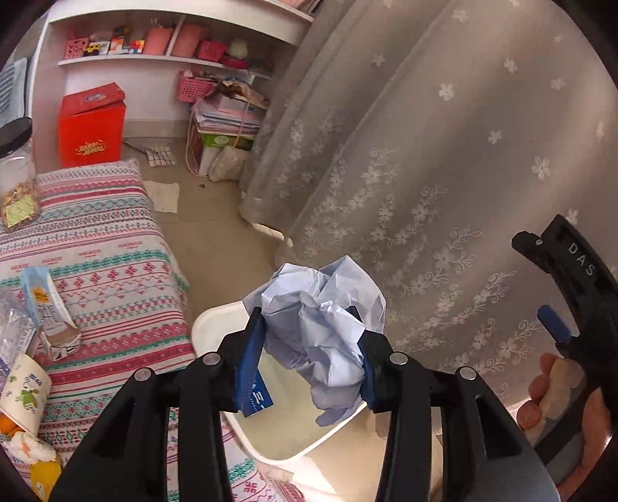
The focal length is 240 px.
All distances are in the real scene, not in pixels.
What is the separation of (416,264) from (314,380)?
0.382 metres

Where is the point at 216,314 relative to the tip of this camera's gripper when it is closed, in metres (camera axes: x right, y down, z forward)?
(-0.117, 0.043, 0.164)

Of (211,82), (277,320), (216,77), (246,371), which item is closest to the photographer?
(246,371)

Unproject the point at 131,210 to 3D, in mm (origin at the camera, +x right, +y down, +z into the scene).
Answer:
(-291, -76, 319)

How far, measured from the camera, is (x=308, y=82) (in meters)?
0.518

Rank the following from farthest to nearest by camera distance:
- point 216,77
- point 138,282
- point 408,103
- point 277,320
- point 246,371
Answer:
point 216,77
point 408,103
point 138,282
point 277,320
point 246,371

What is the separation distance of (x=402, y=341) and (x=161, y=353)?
45.0 cm

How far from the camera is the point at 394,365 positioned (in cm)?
7.3

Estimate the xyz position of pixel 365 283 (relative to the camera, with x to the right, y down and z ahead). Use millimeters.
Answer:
(32, 15, 123)

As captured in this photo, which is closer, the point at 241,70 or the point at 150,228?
the point at 150,228

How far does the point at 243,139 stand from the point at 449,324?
2.873 feet

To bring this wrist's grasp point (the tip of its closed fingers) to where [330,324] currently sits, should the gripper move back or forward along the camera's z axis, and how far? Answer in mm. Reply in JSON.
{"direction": "back", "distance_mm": 36}

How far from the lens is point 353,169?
0.467m

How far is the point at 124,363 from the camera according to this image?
0.627 feet

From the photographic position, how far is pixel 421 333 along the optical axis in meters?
0.433

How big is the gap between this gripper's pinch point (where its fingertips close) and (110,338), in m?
0.246

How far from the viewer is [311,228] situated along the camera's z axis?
0.582 m

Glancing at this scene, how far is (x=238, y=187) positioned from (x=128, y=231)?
2.278 ft

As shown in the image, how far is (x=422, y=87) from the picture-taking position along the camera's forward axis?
0.326m

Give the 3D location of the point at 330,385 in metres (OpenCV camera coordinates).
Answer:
(0.010, 0.052, 0.085)

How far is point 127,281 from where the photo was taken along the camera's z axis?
25.3cm

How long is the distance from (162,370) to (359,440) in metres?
0.575

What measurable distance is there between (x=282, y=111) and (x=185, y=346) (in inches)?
27.38

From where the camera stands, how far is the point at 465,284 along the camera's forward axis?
33.9 centimetres

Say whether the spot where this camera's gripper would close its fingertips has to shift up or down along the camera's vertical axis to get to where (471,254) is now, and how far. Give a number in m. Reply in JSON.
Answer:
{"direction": "up", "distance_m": 0.037}

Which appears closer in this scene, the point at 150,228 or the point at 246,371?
the point at 246,371
